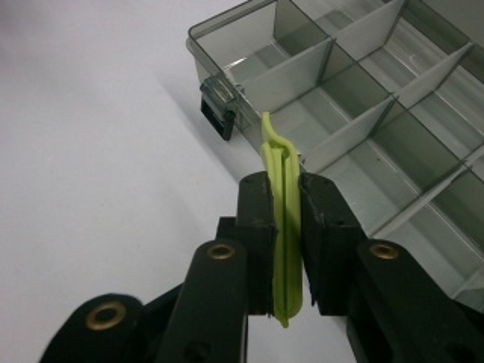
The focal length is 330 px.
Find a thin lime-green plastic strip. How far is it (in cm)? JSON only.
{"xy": [283, 188], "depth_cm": 8.9}
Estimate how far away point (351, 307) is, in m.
0.073
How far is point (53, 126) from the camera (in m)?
0.201
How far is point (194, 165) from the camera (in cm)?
19.3
